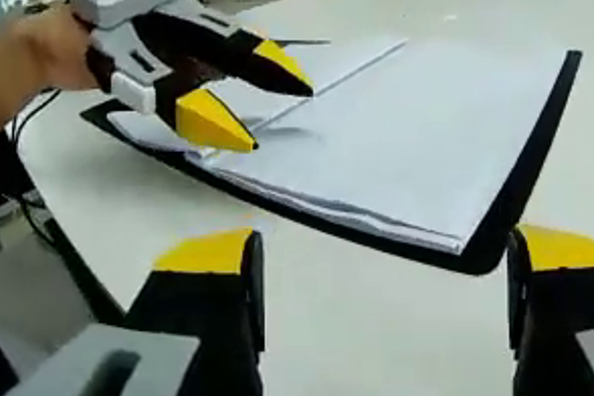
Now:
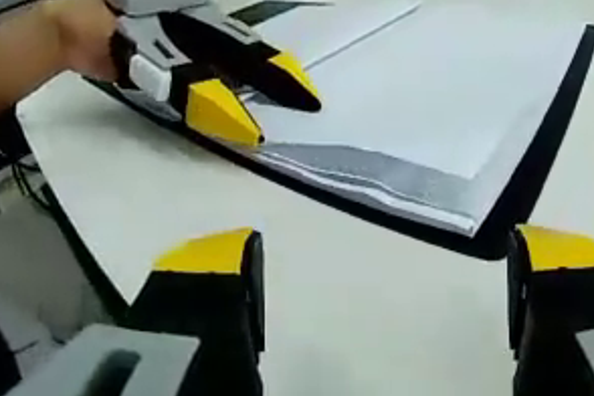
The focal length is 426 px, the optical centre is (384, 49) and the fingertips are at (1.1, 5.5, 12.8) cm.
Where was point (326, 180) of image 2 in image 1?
[321, 209]
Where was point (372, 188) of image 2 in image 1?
[365, 214]
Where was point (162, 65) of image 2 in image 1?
[144, 81]
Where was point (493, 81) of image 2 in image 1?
[478, 111]
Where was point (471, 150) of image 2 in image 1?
[457, 177]
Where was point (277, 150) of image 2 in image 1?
[273, 181]
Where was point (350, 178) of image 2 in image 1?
[343, 206]
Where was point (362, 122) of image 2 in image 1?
[354, 157]
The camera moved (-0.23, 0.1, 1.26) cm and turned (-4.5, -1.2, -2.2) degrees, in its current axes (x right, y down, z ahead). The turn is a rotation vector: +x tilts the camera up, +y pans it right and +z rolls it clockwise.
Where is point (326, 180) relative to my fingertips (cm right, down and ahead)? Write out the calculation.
Same point in image 1: (321, 209)
Lens distortion: too large to triangulate
Estimated depth: about 20.1 cm
Right of the camera: about -2.9 cm
Down from the camera: about 6.4 cm
Offset = (right, down, depth) - fingertips = (-2.9, 6.4, 20.1) - (1.1, 5.5, 12.8) = (-4.0, 0.9, 7.3) cm
Would the fingertips close on that exact spot? no
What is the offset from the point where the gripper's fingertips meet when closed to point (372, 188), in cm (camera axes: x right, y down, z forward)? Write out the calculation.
Same point in image 1: (365, 214)
Lens distortion: too large to triangulate
Estimated depth: about 19.2 cm
Right of the camera: about -0.5 cm
Down from the camera: about 6.5 cm
Offset = (right, down, depth) - fingertips = (-0.5, 6.5, 19.2) - (1.1, 5.5, 12.8) = (-1.6, 1.0, 6.4) cm
Would the fingertips close on that exact spot? no
